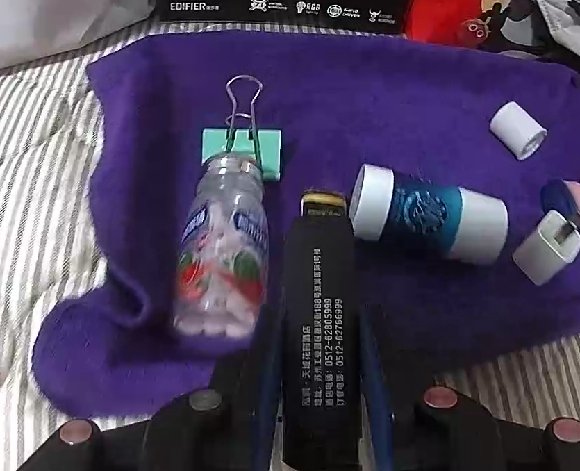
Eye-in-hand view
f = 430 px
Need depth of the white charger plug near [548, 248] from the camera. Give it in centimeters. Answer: 19.0
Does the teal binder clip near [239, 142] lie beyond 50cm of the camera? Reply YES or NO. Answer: NO
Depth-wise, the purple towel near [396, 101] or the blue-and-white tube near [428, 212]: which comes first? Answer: blue-and-white tube
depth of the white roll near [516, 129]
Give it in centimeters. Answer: 24.6
